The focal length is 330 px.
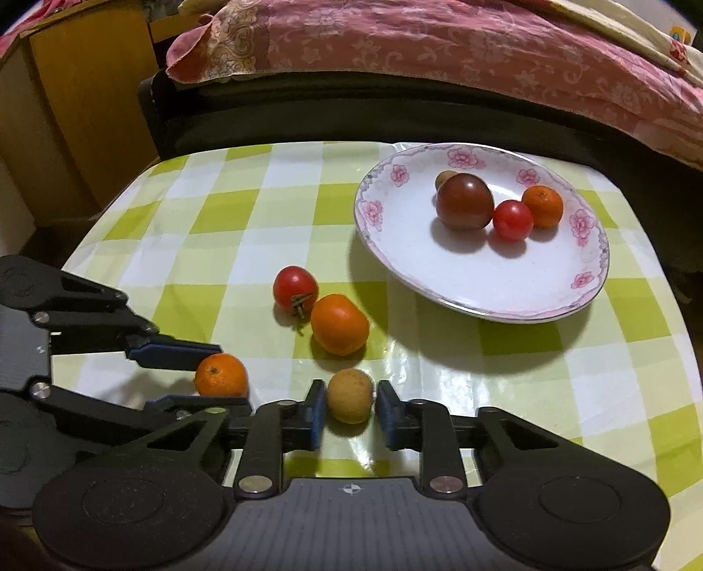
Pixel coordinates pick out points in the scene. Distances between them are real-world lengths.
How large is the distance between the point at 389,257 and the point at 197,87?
35.1 cm

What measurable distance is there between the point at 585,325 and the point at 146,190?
43.7 cm

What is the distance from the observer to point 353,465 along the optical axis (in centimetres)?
14.8

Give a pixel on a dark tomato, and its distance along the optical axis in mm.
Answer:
(465,207), 197 mm

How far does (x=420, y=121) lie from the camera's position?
0.287 m

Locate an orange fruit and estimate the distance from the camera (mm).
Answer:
[339, 324], 168 mm

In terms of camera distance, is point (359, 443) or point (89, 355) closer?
point (359, 443)

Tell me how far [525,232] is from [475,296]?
61mm

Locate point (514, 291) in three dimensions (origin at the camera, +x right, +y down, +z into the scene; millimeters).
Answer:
(101, -12, 189)

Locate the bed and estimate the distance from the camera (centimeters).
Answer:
(440, 53), 23.1 centimeters

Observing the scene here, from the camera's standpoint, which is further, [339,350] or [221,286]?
[221,286]

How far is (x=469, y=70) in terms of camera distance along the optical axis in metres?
0.240

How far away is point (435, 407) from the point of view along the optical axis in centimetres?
9.9

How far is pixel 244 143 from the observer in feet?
1.087

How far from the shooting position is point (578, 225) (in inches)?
7.80

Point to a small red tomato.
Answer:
(513, 220)

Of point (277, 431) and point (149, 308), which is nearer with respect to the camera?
point (277, 431)

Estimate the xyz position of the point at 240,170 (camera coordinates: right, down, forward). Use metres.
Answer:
(-0.118, -0.144, 0.298)

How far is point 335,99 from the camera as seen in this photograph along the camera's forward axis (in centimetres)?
28.3

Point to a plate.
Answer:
[483,271]

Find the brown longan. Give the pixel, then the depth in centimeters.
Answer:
(350, 401), 13.6 centimeters

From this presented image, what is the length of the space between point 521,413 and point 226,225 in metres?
0.257

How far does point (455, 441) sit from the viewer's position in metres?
0.075
